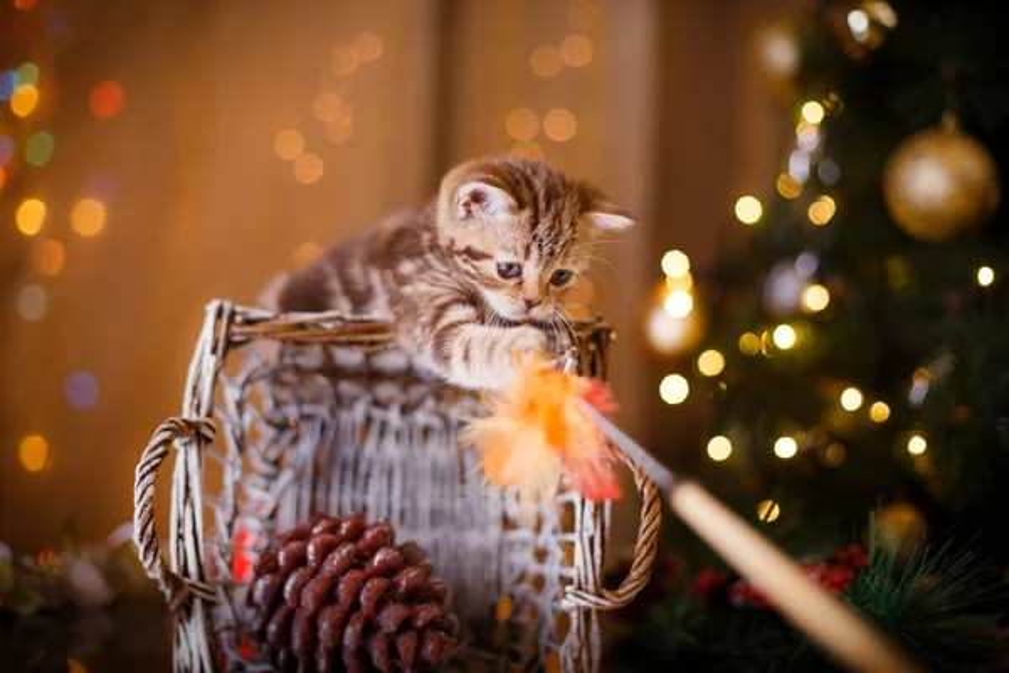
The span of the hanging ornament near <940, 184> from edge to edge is 7.3 cm.
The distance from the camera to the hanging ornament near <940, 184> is 67.5 cm.
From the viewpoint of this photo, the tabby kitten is 56.4 cm away.
